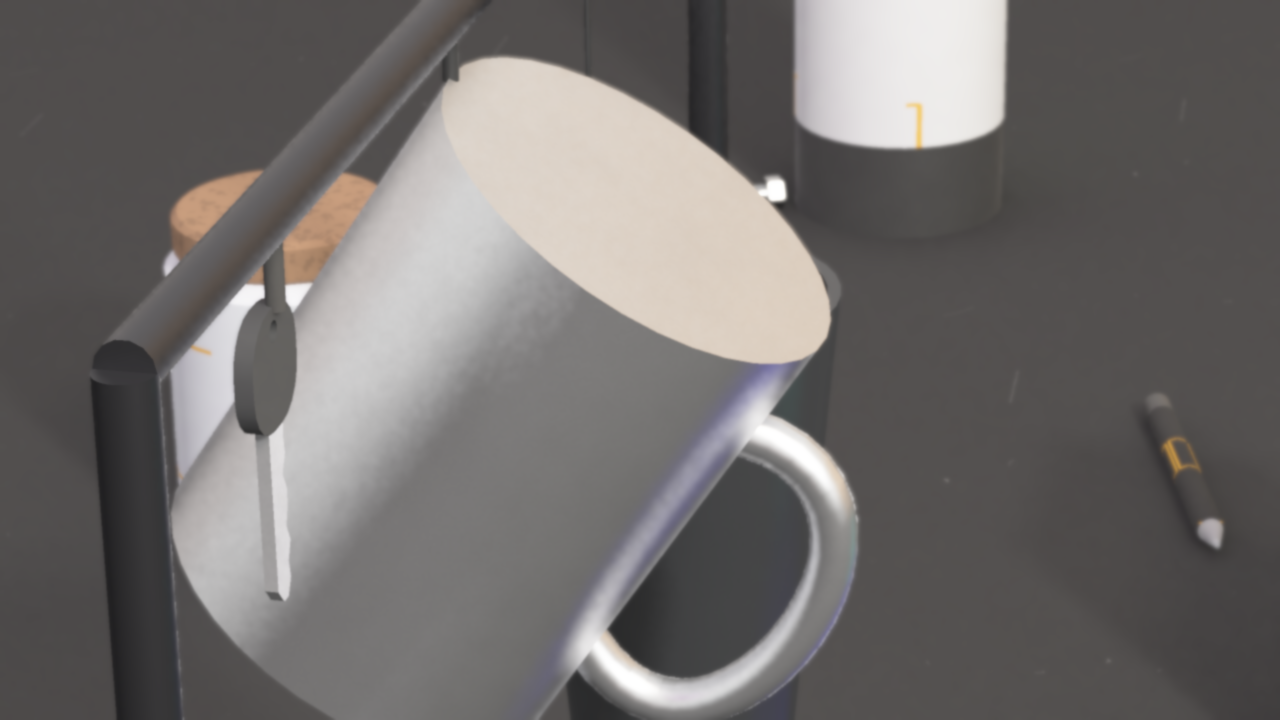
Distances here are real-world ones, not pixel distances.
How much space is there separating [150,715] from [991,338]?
0.919 m

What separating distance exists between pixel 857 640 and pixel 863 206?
370mm

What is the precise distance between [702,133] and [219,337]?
0.312 meters

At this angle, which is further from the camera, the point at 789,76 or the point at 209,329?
the point at 789,76

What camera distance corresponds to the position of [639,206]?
73.4cm

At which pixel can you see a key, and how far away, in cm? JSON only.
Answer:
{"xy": [264, 418], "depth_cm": 63.4}

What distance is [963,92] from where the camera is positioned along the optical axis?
5.110 feet

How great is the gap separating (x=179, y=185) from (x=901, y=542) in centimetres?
46.9

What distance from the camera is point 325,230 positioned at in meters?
1.239

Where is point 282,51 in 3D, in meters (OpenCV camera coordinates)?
(-0.172, -0.148, 1.816)

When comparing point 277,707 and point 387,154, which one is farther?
point 387,154

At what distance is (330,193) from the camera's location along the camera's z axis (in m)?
1.271

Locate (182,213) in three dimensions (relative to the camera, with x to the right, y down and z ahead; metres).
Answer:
(-0.152, -0.049, 1.255)

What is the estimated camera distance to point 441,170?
710 mm

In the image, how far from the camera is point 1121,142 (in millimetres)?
1680

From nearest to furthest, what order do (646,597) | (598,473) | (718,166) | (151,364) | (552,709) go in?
(151,364)
(598,473)
(718,166)
(646,597)
(552,709)

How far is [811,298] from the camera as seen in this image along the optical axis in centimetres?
74.6

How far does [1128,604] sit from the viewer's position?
126.0 centimetres
